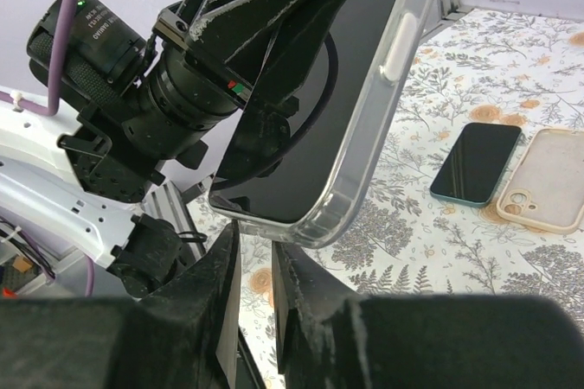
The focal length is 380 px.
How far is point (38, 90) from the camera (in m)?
0.616
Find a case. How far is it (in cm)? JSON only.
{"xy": [545, 199], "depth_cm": 41.4}
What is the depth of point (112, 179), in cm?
29.2
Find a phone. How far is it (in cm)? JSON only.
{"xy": [476, 162], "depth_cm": 48.1}
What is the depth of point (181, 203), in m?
0.729
